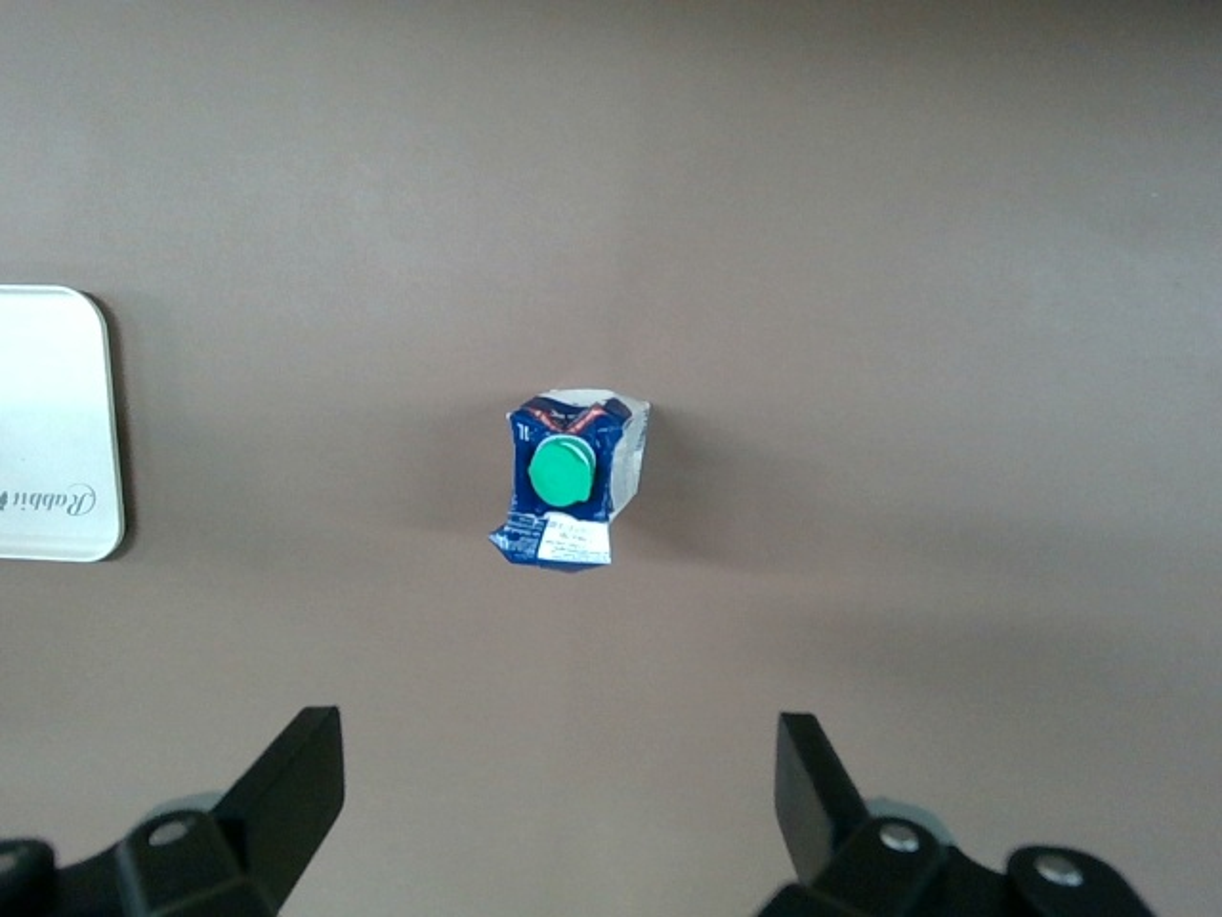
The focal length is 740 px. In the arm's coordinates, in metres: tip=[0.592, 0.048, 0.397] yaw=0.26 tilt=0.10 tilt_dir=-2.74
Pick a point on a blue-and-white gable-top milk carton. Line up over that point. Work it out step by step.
Blue-and-white gable-top milk carton: pixel (579, 438)
Going straight down, the gripper lands at: (650, 471)
Gap right in the picture ≈ -0.024 m
Gap up in the picture ≈ 0.045 m
Picture right, in the arm's axes = (cos(yaw), sin(yaw)) = (cos(0.26), sin(0.26)) = (0.966, 0.257)
Picture up, in the arm's axes = (-sin(yaw), cos(yaw)) = (-0.257, 0.966)
Move = gap right · picture right + gap up · picture up = -0.024 · (0.966, 0.257) + 0.045 · (-0.257, 0.966) = (-0.035, 0.037) m
Goal = tip + move = (0.592, 0.048) + (-0.035, 0.037) = (0.557, 0.085) m
Length of the move = √((-0.035)² + 0.037²) = 0.051 m
Lined up before moving (within 0.02 m)? 0.051 ≥ 0.02, so no
